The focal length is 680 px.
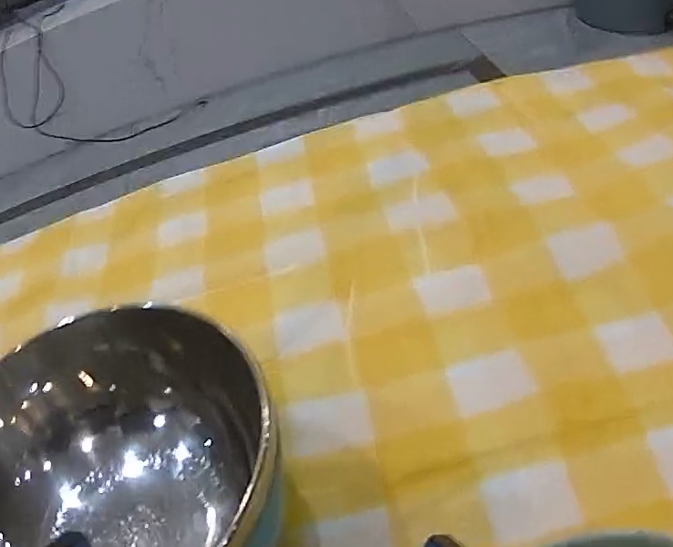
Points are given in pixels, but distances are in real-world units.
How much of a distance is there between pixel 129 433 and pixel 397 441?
96 millimetres

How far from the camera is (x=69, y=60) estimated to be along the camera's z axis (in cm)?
141.5

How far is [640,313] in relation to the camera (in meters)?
0.261

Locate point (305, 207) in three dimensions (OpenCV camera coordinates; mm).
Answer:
(-17, -36, 370)

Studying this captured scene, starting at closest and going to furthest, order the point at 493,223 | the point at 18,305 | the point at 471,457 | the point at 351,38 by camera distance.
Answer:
the point at 471,457
the point at 493,223
the point at 18,305
the point at 351,38

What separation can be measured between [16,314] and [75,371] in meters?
0.185

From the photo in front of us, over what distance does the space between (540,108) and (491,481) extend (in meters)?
0.255

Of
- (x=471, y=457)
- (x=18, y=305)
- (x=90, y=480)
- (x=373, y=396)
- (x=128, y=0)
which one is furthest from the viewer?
(x=128, y=0)

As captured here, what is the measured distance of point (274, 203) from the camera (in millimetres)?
380

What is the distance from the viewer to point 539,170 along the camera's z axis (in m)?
0.348

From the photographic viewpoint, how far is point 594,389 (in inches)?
9.47

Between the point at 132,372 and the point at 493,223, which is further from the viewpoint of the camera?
the point at 493,223

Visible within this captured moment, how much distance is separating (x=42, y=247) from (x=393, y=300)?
0.798 ft

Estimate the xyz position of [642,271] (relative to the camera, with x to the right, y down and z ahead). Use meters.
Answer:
(0.132, -0.005, 0.275)

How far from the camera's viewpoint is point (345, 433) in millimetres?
252

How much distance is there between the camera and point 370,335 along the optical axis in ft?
0.938

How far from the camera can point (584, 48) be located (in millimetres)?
1334

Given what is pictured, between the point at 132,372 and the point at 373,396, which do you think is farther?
the point at 373,396

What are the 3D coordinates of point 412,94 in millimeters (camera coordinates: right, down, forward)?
(154, -358, 1325)

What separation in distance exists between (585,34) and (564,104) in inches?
45.99

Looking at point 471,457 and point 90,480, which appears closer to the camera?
point 90,480

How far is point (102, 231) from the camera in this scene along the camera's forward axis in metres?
0.407

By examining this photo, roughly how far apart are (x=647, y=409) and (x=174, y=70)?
1436mm
